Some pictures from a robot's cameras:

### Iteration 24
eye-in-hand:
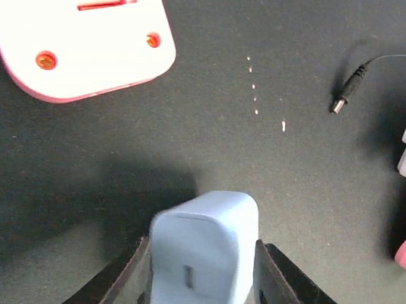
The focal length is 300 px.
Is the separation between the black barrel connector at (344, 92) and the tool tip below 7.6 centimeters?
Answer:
no

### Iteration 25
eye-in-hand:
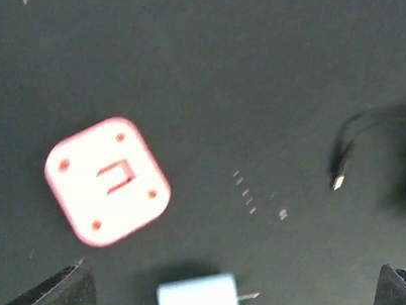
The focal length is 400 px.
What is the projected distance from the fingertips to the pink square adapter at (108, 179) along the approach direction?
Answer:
13.0 centimeters forward.
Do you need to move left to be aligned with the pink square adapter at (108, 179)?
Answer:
yes
